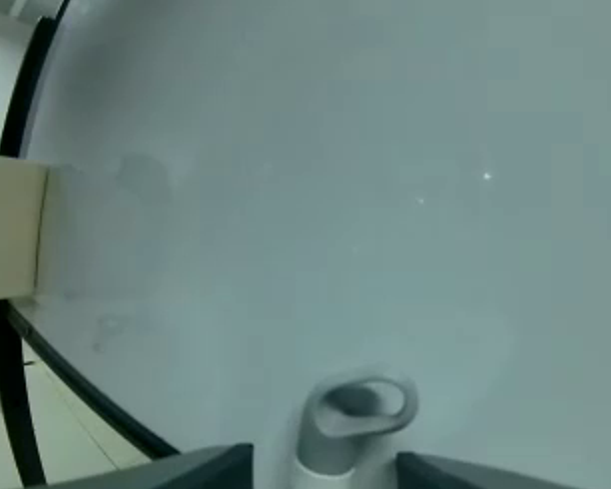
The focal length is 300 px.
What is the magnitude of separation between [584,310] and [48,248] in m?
0.32

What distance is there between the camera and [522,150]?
0.285ft

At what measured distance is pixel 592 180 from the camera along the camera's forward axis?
77mm

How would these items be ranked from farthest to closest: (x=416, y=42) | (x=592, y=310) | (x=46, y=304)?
1. (x=46, y=304)
2. (x=416, y=42)
3. (x=592, y=310)

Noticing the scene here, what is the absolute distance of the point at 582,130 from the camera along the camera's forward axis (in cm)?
7.9

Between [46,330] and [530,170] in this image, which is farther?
[46,330]

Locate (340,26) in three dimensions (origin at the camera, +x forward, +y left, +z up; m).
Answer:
(0.116, -0.013, 0.092)

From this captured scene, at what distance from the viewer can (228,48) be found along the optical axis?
139mm

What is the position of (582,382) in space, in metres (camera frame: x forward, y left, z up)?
(0.072, -0.095, -0.043)

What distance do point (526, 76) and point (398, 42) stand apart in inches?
1.91

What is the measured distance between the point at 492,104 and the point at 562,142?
0.03m

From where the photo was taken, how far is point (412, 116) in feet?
0.34

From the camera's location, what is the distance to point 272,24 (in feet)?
0.42

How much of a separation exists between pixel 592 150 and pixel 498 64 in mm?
44

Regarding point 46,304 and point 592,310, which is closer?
point 592,310

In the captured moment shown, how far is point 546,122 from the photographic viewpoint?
0.275 ft

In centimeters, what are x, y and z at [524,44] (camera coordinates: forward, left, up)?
(8.7, -7.7, 7.7)

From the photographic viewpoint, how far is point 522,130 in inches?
3.43

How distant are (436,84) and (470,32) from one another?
0.03m

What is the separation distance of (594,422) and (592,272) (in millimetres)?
54

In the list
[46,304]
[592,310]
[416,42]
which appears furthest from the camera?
[46,304]

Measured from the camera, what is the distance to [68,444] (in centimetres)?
88.0
